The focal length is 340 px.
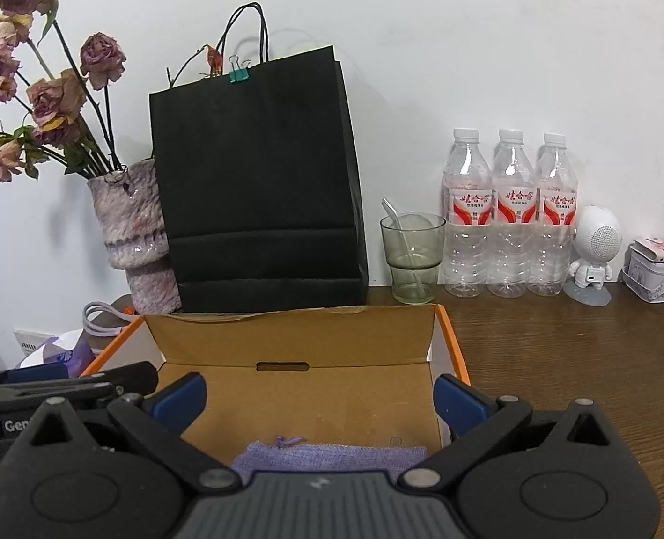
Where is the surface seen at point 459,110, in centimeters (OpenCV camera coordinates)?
(17.0, -21.6, 41.1)

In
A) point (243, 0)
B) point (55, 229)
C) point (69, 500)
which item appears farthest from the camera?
point (55, 229)

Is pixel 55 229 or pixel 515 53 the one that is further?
pixel 55 229

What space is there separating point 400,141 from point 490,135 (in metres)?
0.127

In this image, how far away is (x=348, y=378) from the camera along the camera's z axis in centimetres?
33.7

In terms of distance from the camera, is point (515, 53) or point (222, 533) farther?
point (515, 53)

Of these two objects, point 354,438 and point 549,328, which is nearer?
point 354,438

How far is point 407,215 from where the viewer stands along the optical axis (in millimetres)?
485

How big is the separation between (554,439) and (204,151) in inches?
16.72

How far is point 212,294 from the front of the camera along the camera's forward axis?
450 millimetres

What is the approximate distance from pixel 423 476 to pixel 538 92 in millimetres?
505

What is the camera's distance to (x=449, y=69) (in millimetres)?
390

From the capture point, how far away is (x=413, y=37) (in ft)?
1.248

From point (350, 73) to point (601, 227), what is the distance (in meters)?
0.394

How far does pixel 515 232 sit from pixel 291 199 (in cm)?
28.6

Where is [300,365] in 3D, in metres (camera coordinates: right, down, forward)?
(-0.033, 0.102, 0.360)

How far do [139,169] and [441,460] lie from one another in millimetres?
499

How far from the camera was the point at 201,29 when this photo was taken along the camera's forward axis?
0.412 m

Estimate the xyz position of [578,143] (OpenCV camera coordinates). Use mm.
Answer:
(355, -188, 387)

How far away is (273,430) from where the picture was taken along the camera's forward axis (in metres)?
0.283

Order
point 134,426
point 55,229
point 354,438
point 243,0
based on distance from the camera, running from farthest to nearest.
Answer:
point 55,229 > point 243,0 > point 354,438 > point 134,426

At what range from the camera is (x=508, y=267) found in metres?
0.441

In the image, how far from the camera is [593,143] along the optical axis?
379 mm
